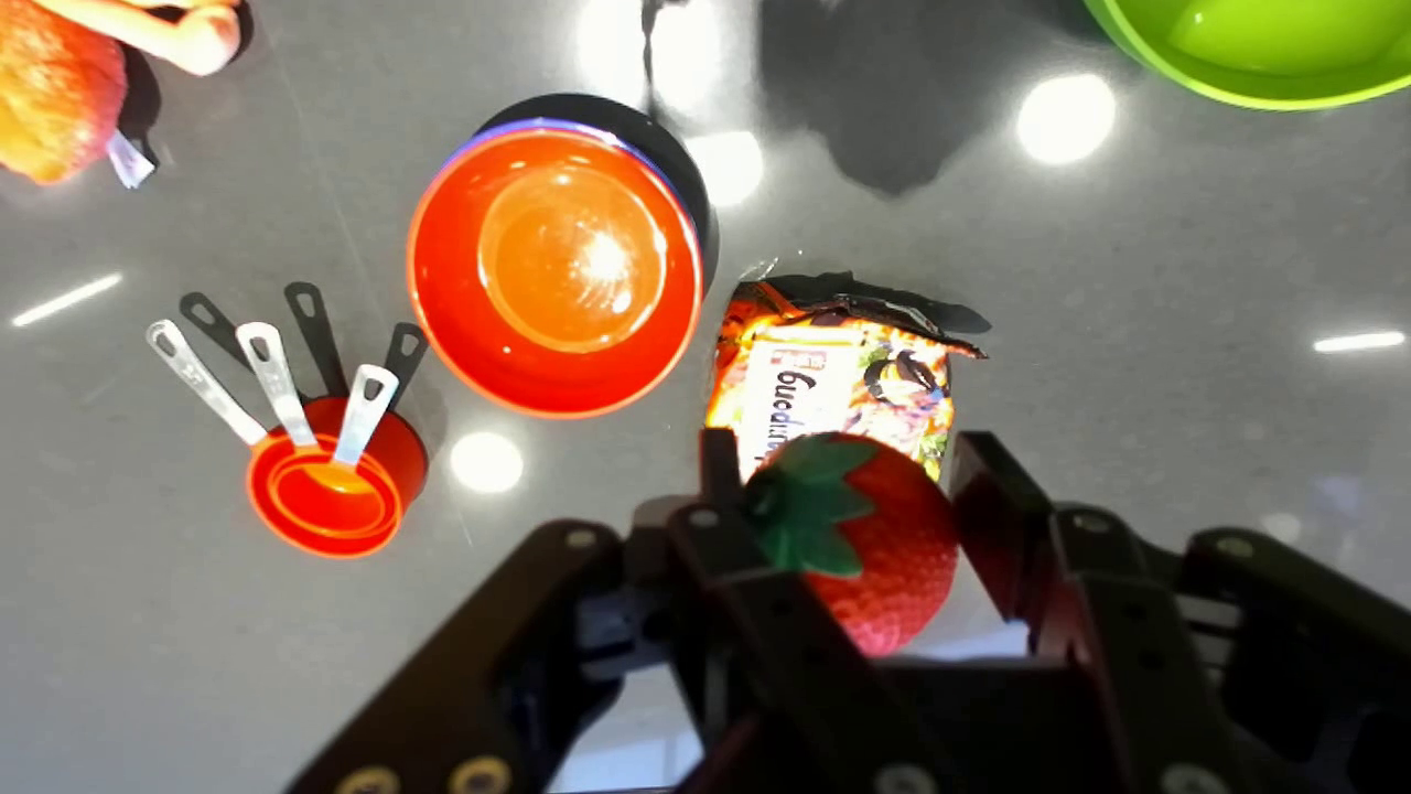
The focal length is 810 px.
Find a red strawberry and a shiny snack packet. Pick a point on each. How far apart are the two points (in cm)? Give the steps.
Red strawberry: at (854, 522), depth ≈ 15.2 cm
Shiny snack packet: at (835, 349), depth ≈ 40.0 cm
Difference across the image ≈ 6.0 cm
Depth difference = 40.0 - 15.2 = 24.8 cm
Straight-line distance = √(difference across the image² + depth difference²) = √(6.0² + 24.8²) = 25.5 cm
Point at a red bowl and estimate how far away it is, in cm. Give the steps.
Position in the image: (551, 244)
Edges: (555, 129), (555, 417)
Apparent span = 417 - 129 = 288 px
Actual span ≈ 14.1 cm
Depth = focal length · actual span / apparent span = 810 · 14.1 / 288 = 39.7 cm
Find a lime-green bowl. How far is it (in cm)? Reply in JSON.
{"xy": [1261, 53], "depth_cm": 33.6}
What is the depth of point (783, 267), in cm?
43.1
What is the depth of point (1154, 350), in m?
0.441
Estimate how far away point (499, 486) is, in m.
0.512
